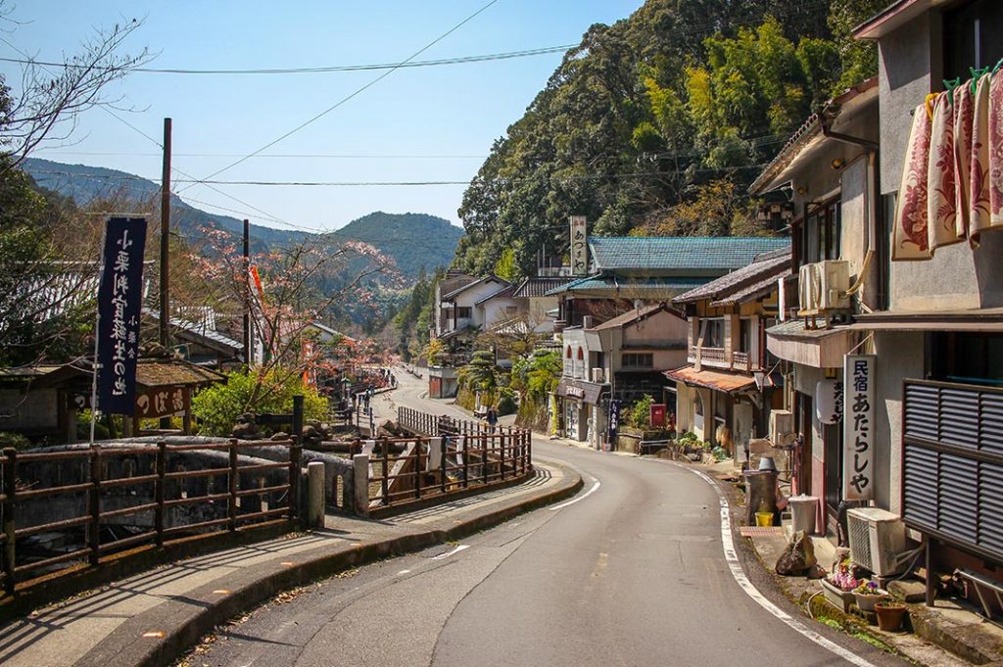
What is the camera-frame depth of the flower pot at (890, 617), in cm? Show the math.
Opposite edges: (874, 611), (906, 611)
Actual span across the view ~ 30.7 cm
Apparent span = 906 - 874 = 32 px
Focal length ~ 860 px
Depth = focal length * actual span / apparent span = 860 * 30.7 / 32 = 825.1 cm
